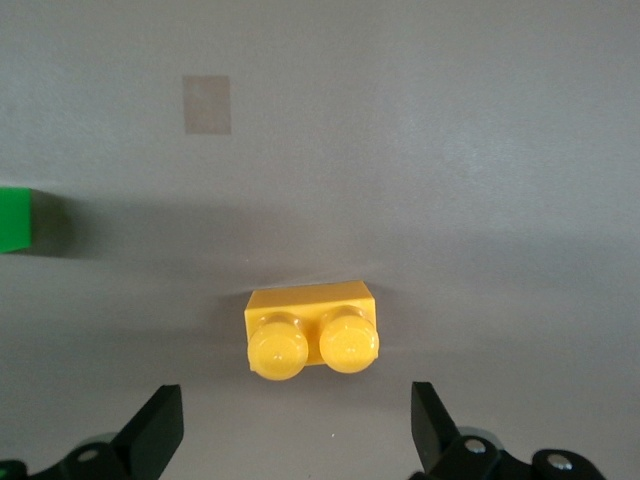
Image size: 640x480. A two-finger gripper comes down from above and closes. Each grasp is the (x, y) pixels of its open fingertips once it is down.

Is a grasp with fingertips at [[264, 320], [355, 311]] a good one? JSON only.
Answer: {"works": false, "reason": "too_narrow"}

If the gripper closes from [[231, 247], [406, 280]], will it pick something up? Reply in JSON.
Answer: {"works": false, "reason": "slips"}

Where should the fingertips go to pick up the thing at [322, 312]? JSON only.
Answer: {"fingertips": [[306, 274], [313, 369]]}

